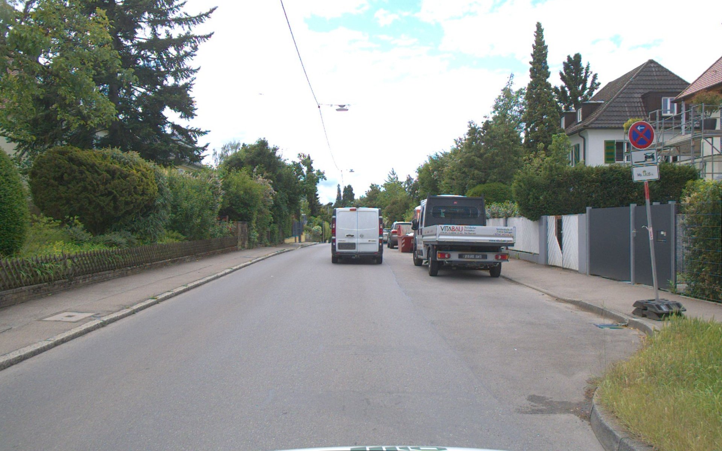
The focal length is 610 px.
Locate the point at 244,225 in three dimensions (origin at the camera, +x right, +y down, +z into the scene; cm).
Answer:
(-645, 18, 3198)

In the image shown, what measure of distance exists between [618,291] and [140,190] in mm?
12562

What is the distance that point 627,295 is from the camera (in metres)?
11.3

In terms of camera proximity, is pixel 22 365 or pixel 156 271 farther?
pixel 156 271

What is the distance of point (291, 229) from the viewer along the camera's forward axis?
55311 millimetres

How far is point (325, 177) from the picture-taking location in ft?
158

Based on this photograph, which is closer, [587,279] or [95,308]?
[95,308]

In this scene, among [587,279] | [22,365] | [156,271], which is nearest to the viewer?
[22,365]

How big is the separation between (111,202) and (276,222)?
88.8 feet

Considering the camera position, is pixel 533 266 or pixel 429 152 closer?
pixel 533 266

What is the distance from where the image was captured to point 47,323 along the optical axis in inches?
337

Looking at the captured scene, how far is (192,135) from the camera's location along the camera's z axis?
3031 centimetres

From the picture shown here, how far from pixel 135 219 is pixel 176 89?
1128cm

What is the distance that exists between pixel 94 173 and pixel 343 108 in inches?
472

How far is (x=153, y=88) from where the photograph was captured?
97.4ft

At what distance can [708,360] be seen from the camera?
16.0ft

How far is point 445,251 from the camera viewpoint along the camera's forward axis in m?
16.3

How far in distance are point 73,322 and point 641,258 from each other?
11095 mm

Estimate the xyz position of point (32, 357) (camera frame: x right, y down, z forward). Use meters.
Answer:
(-3.82, 1.47, 6.93)

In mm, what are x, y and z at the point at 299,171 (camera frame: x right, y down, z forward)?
(-5242, -3735, 46907)

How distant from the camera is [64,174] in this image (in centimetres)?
1696

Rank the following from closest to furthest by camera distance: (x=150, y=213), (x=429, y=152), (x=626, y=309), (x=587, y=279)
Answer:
(x=626, y=309), (x=587, y=279), (x=150, y=213), (x=429, y=152)

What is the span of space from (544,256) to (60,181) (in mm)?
14790
